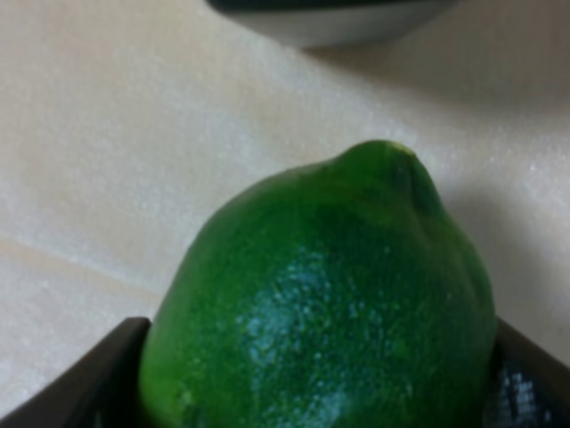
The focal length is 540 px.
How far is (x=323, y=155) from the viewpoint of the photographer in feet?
0.570

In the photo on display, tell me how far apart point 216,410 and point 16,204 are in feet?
0.461

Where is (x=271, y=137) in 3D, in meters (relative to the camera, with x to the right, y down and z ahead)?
(-0.005, -0.025, 0.174)

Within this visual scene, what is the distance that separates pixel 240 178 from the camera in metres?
0.178

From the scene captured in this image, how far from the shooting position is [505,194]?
172mm

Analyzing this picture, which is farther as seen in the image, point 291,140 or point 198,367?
point 291,140

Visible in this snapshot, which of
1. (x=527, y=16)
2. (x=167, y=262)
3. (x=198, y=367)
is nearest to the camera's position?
(x=198, y=367)

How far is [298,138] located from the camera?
173 mm

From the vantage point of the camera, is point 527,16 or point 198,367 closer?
point 198,367

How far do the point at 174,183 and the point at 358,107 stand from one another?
0.065 metres

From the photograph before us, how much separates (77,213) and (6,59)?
0.177 ft

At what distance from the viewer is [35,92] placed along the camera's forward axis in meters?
0.178

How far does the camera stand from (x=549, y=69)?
0.159 meters

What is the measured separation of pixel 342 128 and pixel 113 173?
0.254 ft

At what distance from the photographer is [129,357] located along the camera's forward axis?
0.319 feet

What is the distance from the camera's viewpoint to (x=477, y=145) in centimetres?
16.8

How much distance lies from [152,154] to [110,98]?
2.2 cm

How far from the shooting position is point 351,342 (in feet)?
0.254

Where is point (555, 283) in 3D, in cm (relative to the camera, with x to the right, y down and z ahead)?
(8.7, 2.2, 17.7)

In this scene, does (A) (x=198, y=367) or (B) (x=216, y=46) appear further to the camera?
(B) (x=216, y=46)

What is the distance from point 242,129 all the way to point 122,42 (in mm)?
46

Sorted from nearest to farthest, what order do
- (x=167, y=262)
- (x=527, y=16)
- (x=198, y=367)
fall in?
(x=198, y=367) → (x=527, y=16) → (x=167, y=262)

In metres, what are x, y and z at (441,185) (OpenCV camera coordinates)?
(0.049, -0.009, 0.172)
